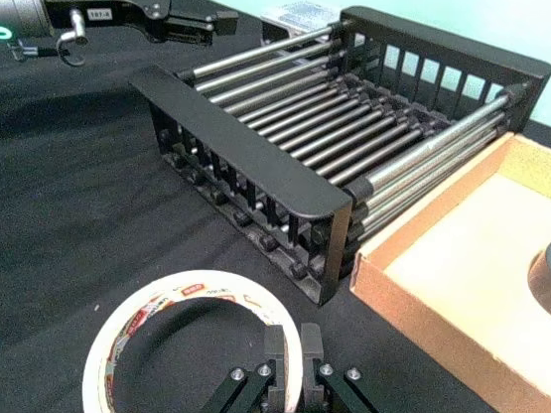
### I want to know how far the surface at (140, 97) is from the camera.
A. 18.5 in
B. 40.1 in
A

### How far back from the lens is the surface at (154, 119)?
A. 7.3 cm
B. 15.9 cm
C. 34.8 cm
C

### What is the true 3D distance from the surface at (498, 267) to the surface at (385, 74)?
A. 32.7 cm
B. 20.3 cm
A

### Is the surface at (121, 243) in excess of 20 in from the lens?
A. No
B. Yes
A

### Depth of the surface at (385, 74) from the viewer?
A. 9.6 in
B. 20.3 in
B

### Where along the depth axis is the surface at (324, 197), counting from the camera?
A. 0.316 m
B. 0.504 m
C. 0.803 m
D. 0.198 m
D

